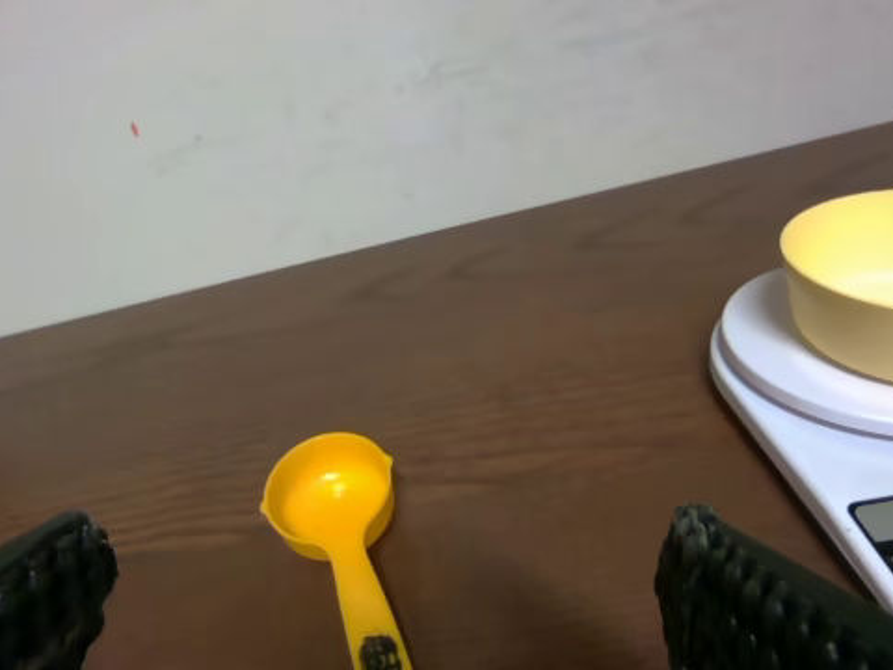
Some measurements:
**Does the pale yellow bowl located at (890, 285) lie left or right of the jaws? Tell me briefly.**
Right.

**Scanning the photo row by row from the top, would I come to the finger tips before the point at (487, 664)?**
Yep.

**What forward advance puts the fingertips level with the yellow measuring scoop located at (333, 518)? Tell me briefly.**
The yellow measuring scoop located at (333, 518): 167 millimeters.

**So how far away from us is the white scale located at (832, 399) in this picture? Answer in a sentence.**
The depth is 262 millimeters.

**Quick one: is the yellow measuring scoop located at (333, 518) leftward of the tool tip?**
Yep.

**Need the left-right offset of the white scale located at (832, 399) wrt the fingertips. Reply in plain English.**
For the white scale located at (832, 399): 194 millimeters to the right.

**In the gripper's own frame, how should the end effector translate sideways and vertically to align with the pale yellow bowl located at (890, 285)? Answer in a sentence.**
In the gripper's own frame, pointing the fingers straight at the pale yellow bowl located at (890, 285) calls for a shift of 252 millimeters to the right and 38 millimeters down.

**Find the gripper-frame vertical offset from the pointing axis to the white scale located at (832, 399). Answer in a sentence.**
The up/down offset of the white scale located at (832, 399) from the tool axis, in the gripper's own frame, is 68 millimeters down.

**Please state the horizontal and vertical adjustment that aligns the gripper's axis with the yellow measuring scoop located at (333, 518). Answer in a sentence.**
To line the gripper up with the yellow measuring scoop located at (333, 518) in its own frame, it should move 29 millimeters to the left and 150 millimeters down.

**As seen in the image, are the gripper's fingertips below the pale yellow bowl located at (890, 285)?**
Yep.

